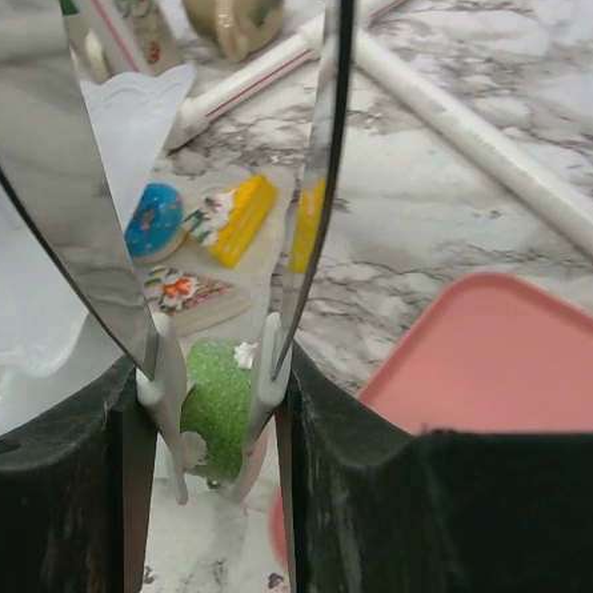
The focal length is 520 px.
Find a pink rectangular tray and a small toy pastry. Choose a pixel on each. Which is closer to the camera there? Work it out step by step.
Pink rectangular tray: pixel (499, 359), depth ≈ 31.1 cm
Small toy pastry: pixel (152, 236), depth ≈ 40.9 cm
Depths: 31.1 < 40.9
Closer: pink rectangular tray
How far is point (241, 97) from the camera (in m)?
0.493
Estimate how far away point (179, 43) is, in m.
0.595
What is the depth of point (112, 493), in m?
0.089
